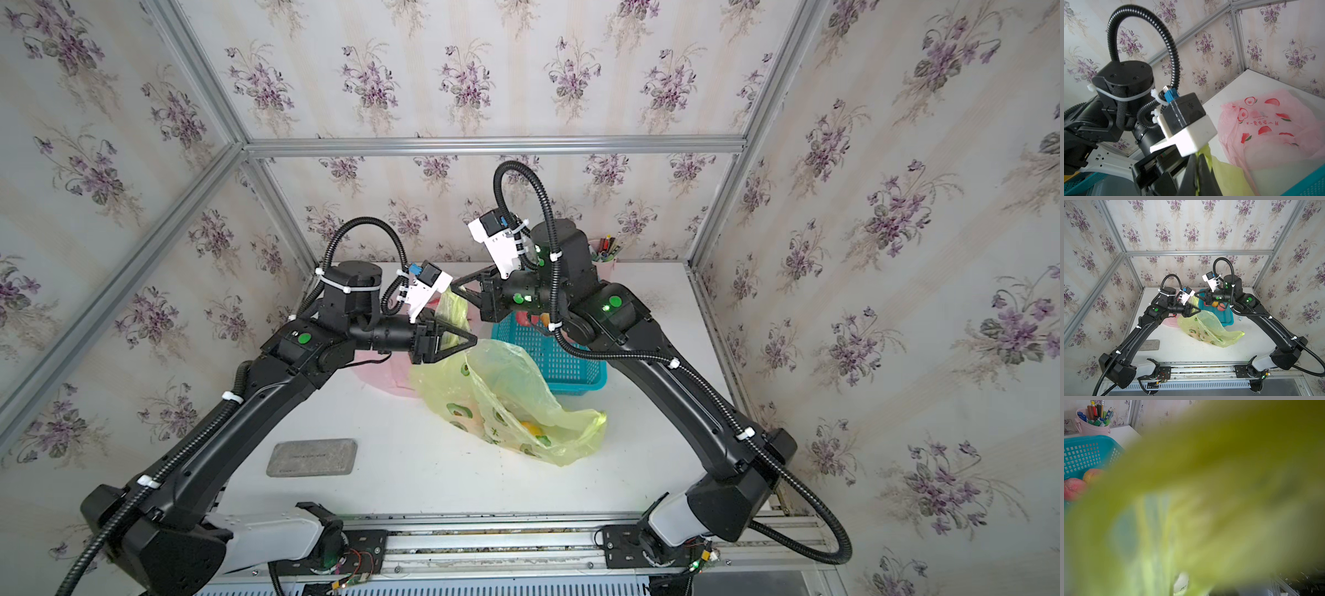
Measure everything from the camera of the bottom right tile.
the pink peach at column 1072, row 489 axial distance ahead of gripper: 21.7 cm.
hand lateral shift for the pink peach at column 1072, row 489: 31.2 cm left.
